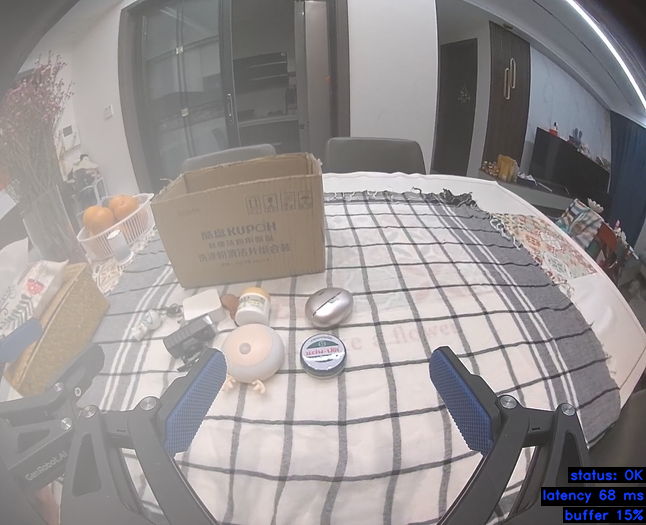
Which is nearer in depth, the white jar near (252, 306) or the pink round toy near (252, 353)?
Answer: pink round toy
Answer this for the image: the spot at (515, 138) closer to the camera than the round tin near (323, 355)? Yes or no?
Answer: No.
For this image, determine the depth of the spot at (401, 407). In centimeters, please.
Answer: 21.3
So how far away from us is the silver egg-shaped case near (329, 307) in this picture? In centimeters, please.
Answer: 28.2
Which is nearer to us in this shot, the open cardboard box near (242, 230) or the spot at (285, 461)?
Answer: spot at (285, 461)
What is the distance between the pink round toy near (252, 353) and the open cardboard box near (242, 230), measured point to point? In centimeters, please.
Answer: 15.6
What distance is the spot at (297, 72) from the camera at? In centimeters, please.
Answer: 124.6
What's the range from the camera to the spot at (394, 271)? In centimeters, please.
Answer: 37.0
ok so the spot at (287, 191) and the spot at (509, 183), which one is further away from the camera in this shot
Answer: spot at (509, 183)
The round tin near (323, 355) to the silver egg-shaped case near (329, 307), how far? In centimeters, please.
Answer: 6.0
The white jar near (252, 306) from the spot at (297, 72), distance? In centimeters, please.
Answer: 172.9
